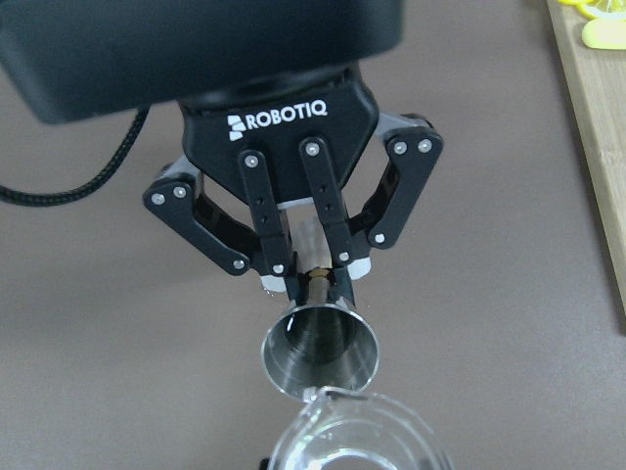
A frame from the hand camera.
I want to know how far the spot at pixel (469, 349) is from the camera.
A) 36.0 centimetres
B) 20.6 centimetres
A) 36.0 centimetres

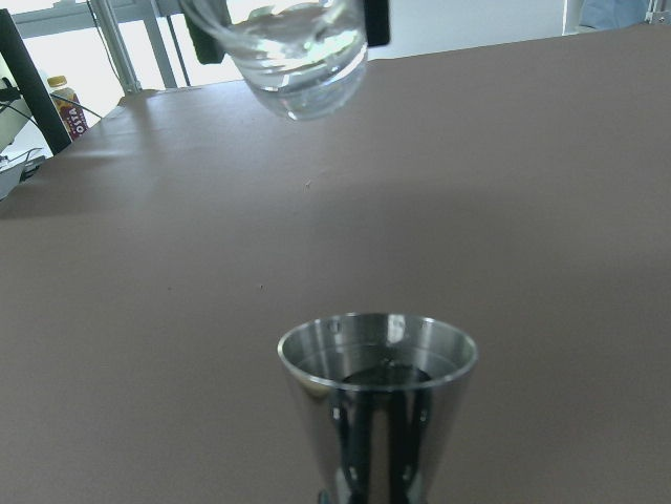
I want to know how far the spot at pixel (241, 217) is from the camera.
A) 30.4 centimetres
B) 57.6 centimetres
B) 57.6 centimetres

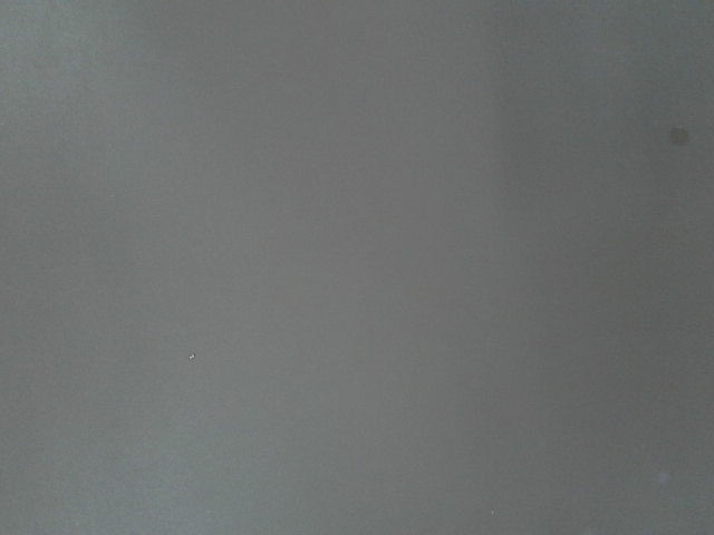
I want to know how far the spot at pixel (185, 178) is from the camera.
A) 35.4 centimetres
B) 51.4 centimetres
A) 35.4 centimetres

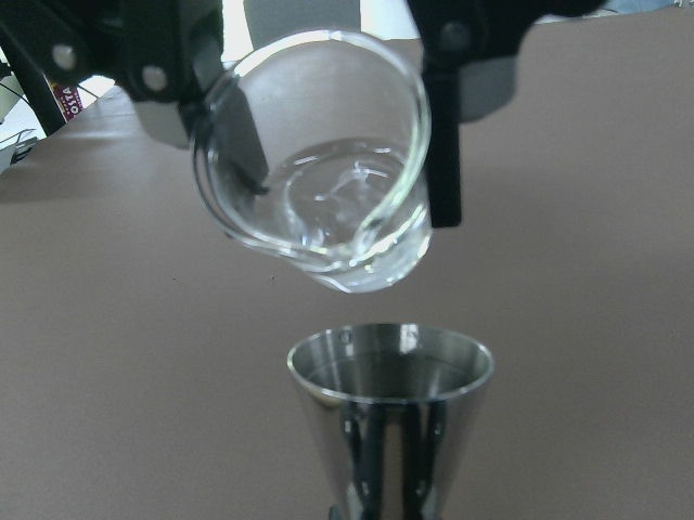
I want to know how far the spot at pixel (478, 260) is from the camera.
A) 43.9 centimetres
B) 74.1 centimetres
A) 43.9 centimetres

